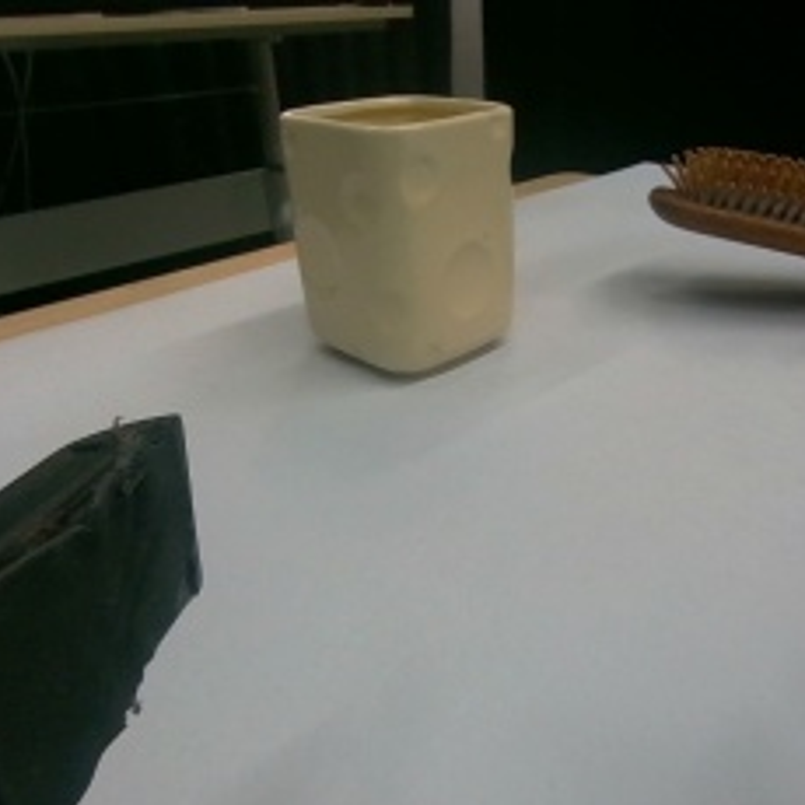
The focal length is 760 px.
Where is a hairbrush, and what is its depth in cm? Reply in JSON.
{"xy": [789, 201], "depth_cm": 38.9}
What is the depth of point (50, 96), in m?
1.57
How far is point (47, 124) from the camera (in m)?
1.58
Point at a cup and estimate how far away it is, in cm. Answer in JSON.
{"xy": [404, 229], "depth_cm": 30.8}
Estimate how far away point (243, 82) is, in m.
1.82
